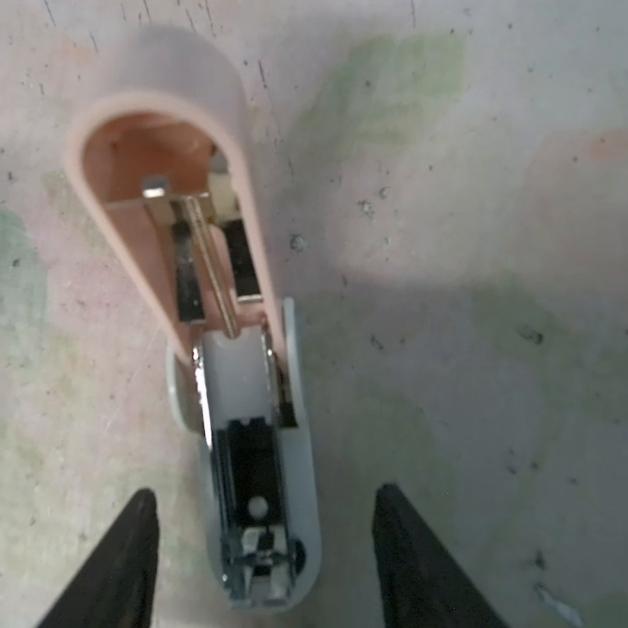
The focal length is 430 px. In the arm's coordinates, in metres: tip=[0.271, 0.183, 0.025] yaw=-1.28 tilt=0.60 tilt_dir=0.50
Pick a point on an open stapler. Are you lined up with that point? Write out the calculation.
Open stapler: pixel (263, 460)
Where the gripper would land if lowered vertically: (255, 510)
Error right in the picture ≈ 0.002 m
Error up in the picture ≈ 0.011 m
Picture right, in the arm's axes = (cos(yaw), sin(yaw)) = (cos(-1.28), sin(-1.28)) = (0.287, -0.958)
Picture up, in the arm's axes = (-sin(yaw), cos(yaw)) = (0.958, 0.287)
Move = error right * picture right + error up * picture up = 0.002 * (0.287, -0.958) + 0.011 * (0.958, 0.287) = (0.011, 0.001) m
New position = tip + move = (0.271, 0.183) + (0.011, 0.001) = (0.282, 0.184) m
Distance to move = sqrt(0.011^2 + 0.001^2) = 0.011 m
Lined up (within 0.02 m)? 0.011 < 0.02, so yes
